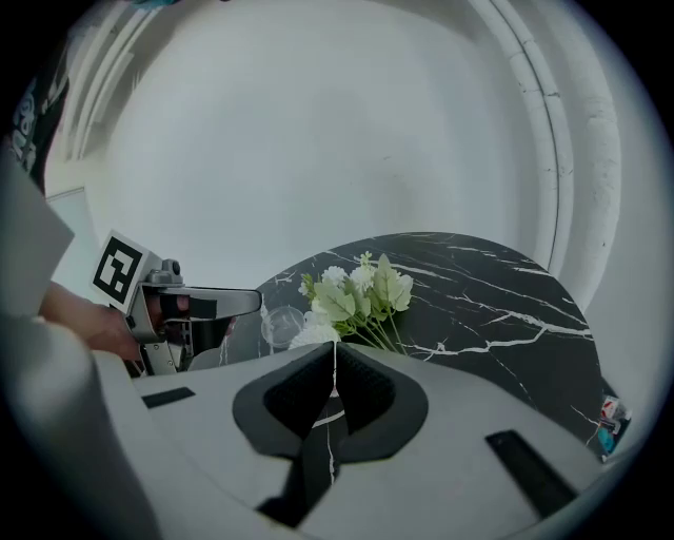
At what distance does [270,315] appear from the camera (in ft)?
1.142

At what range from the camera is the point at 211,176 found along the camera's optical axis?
1.851 feet

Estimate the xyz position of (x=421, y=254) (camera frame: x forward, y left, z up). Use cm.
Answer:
(37.9, -21.7, 3.4)

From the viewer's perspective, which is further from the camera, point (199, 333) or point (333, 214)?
point (333, 214)

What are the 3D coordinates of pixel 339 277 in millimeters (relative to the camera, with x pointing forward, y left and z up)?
(251, -4, -16)

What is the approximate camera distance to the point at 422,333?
19.1 centimetres

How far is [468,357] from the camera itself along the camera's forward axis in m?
0.137

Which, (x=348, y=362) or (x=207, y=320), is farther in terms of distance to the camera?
(x=207, y=320)

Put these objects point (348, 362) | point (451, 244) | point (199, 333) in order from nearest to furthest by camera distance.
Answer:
point (348, 362) → point (199, 333) → point (451, 244)

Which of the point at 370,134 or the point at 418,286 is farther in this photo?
the point at 370,134

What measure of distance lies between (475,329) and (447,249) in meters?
0.255

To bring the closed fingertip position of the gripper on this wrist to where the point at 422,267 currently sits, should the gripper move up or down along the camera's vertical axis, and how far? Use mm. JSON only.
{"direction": "up", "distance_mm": 54}

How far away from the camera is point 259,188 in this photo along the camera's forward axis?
0.588 m

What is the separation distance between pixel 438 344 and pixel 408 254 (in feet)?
0.911

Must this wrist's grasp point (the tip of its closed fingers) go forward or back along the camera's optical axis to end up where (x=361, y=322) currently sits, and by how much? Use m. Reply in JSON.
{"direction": "forward", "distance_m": 0.106}

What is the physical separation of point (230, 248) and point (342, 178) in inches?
24.49

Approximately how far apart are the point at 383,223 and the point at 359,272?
0.427m

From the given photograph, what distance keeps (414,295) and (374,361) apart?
216 millimetres

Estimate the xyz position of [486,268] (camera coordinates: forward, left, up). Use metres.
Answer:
(0.244, -0.291, -0.001)

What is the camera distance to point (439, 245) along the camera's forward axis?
15.41 inches

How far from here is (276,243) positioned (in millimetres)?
685

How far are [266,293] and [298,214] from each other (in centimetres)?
34.7

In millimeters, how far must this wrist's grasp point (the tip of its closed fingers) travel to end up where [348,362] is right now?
22

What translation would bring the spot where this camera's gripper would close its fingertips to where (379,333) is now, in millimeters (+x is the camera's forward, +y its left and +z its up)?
(108, -68, -42)

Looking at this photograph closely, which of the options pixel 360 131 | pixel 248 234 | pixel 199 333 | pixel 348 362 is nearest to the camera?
pixel 348 362

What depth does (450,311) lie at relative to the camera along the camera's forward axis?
20.3cm

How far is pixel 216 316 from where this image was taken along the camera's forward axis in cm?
13.2
